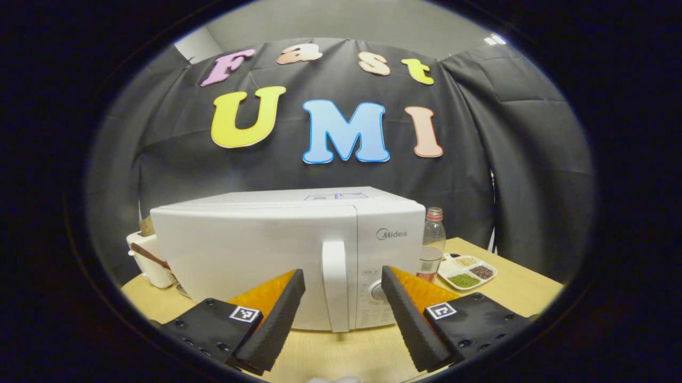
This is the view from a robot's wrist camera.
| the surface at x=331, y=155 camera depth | 661 millimetres. |
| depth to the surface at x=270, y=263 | 173 millimetres. |
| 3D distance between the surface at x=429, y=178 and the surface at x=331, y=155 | 463 millimetres. |
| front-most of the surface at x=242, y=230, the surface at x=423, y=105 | The surface at x=242, y=230. |
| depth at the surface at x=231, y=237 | 167 millimetres. |
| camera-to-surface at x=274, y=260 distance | 173 millimetres. |
